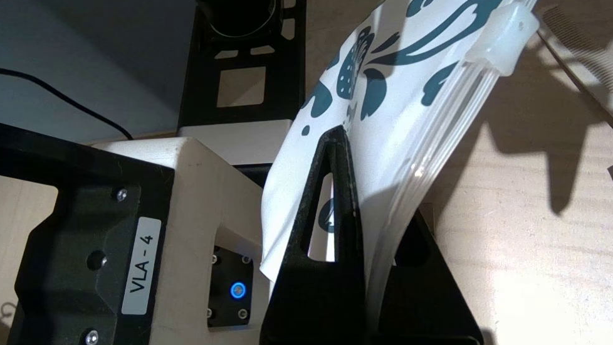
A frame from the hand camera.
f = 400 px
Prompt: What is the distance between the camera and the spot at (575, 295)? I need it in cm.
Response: Approximately 24.2 cm.

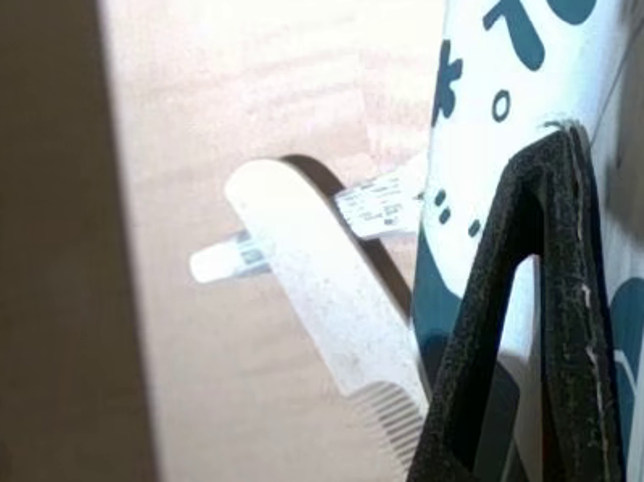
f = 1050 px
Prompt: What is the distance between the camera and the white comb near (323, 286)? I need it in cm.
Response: Approximately 26.8 cm.

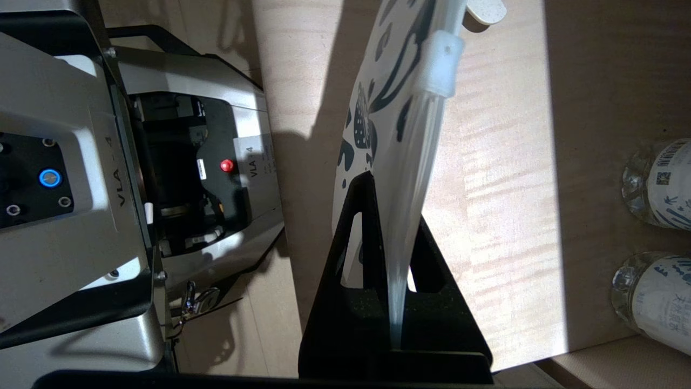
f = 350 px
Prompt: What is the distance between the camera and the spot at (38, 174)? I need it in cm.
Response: Approximately 29.8 cm.

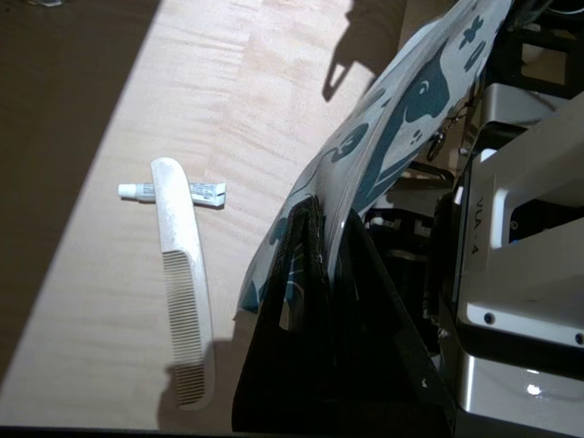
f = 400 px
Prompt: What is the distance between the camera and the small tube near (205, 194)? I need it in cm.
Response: Approximately 27.3 cm.

